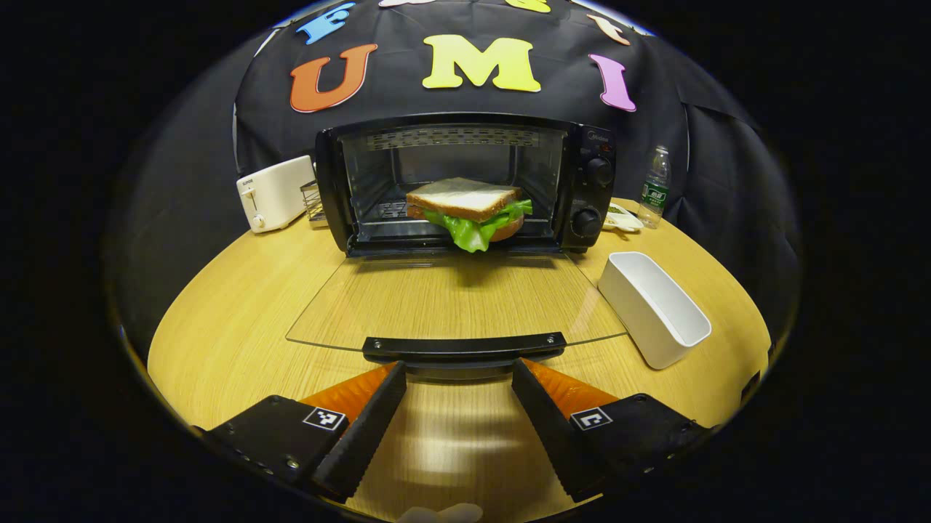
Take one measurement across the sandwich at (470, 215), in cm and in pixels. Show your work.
Actual size ≈ 13.4 cm
Opposite edges: (407, 205), (522, 224)
Apparent size = √((522 - 407)² + (224 - 205)²) = 117 px
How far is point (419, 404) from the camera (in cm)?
13.6
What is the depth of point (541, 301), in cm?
22.2
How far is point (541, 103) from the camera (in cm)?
45.5
